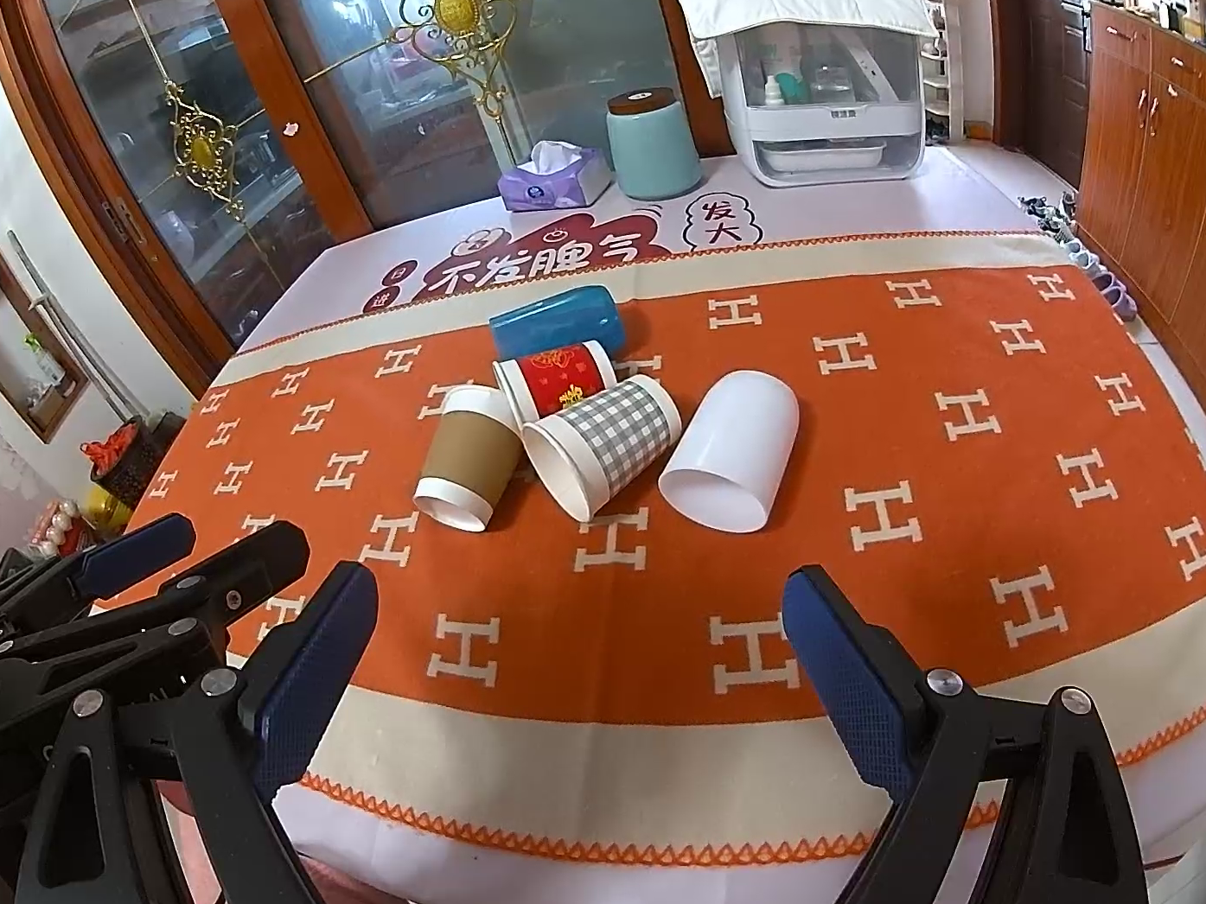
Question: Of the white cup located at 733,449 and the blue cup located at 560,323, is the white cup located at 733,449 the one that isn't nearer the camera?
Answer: no

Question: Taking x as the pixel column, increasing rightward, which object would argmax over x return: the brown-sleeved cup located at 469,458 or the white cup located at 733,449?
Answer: the white cup

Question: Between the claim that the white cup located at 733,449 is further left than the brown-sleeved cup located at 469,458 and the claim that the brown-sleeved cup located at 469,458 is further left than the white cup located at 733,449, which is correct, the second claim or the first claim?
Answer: the second claim

